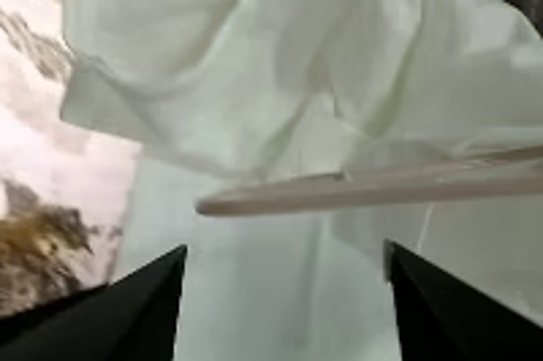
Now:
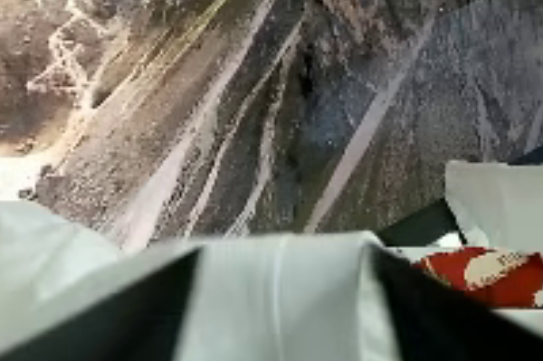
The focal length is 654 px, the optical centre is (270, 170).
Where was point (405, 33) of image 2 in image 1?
out of view
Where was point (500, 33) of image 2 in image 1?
out of view
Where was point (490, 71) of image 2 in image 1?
out of view
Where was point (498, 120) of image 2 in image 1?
out of view
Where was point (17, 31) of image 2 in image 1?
out of view
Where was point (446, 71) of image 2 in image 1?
out of view
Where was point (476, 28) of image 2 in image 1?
out of view
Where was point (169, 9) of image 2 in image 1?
out of view
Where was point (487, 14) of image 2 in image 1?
out of view
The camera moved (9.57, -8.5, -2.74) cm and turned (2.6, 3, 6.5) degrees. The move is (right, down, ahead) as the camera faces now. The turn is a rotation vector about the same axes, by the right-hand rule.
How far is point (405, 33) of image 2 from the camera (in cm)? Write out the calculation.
Match in image 1: out of view, so can't triangulate
Estimated depth ≈ 50.8 cm
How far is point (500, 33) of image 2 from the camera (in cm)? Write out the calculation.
Match in image 1: out of view, so can't triangulate
Estimated depth ≈ 56.7 cm
